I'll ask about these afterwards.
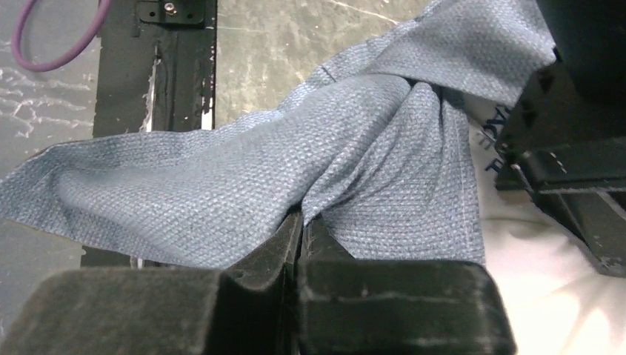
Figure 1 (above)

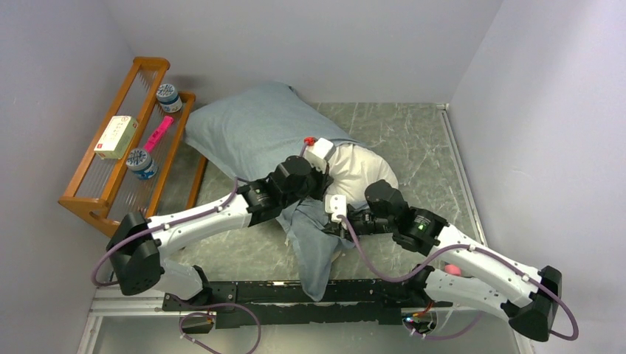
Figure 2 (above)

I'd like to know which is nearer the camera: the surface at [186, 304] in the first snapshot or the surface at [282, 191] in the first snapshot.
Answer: surface at [186, 304] in the first snapshot
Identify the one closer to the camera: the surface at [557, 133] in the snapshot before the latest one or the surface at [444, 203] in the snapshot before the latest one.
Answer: surface at [557, 133] in the snapshot before the latest one
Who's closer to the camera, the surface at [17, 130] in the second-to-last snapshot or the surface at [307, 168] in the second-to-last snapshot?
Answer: surface at [307, 168] in the second-to-last snapshot
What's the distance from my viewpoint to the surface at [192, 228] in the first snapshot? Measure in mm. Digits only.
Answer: 144
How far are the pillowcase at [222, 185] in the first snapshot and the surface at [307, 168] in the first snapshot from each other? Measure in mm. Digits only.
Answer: 40
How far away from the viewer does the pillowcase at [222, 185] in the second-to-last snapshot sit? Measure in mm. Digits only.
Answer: 147
